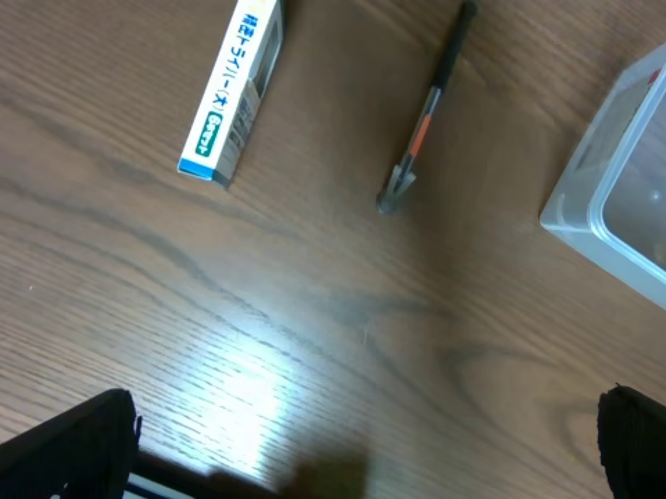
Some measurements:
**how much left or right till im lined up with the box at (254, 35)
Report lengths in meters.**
Should be 0.076 m left.

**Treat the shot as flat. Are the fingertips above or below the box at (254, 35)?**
The fingertips appear below the box at (254, 35) in the shot.

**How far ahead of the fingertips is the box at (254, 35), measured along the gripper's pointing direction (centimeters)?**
Around 23.4 cm to go.

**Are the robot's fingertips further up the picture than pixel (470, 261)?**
No.

